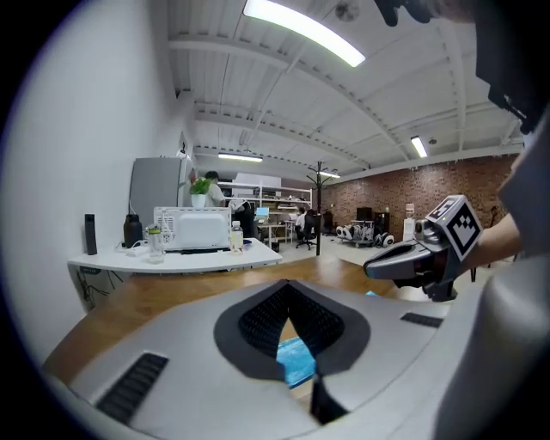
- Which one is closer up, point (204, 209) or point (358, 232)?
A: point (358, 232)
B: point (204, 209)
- B
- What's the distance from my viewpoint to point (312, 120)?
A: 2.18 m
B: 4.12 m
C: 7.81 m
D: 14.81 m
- A
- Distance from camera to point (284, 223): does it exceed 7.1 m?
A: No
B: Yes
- A
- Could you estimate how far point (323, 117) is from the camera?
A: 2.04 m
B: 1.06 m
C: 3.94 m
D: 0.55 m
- A
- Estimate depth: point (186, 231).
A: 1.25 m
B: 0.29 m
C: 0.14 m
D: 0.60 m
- D
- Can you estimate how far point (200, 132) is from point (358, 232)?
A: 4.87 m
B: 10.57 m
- A
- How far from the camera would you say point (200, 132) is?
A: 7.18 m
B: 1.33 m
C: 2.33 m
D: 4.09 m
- C
